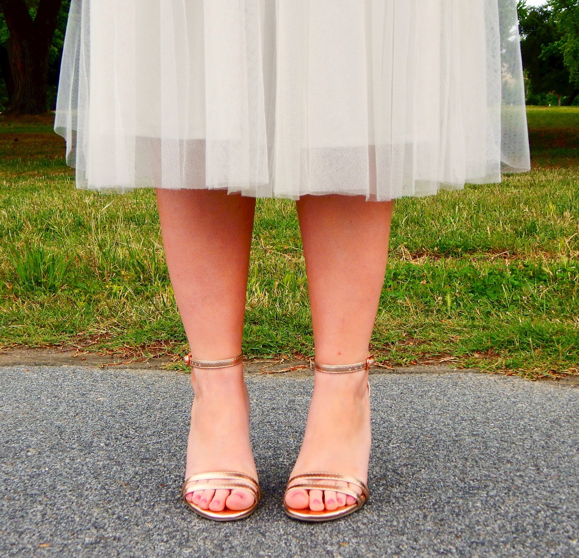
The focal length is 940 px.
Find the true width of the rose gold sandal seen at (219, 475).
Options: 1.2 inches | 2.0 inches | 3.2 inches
3.2 inches
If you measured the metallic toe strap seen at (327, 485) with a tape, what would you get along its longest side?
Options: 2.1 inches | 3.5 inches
3.5 inches
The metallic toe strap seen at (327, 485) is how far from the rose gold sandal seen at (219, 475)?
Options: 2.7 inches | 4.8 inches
4.8 inches
